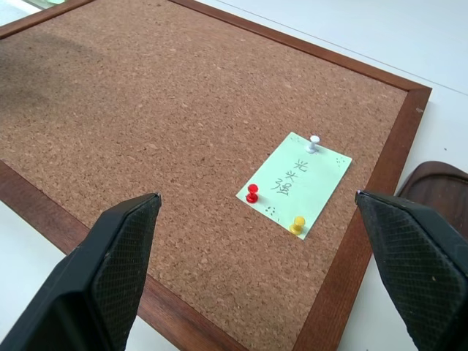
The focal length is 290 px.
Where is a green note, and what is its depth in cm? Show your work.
Pixel: (294, 183)
Opposite edges: (266, 160), (328, 200)
Size in the image = sqrt((328 - 266)^2 + (200 - 160)^2) = 74 px
Actual size ≈ 5.0 cm
Depth = focal length * actual size / size in the image = 290 * 5.0 / 74 = 19.6 cm
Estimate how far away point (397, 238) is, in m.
0.077
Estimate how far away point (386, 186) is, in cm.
19.7
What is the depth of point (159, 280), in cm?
15.3
